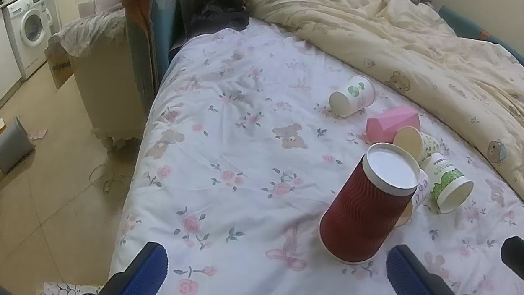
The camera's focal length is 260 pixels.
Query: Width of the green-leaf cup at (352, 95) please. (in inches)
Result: Looks like 2.3 in.
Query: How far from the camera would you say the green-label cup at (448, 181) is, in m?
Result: Estimated at 0.321 m.
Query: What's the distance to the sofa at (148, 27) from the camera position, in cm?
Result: Roughly 40.9 cm.
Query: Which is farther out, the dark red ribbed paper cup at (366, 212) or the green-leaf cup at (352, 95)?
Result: The green-leaf cup, I'd say.
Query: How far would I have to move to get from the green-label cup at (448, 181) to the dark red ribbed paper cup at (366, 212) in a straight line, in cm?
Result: roughly 19.5 cm
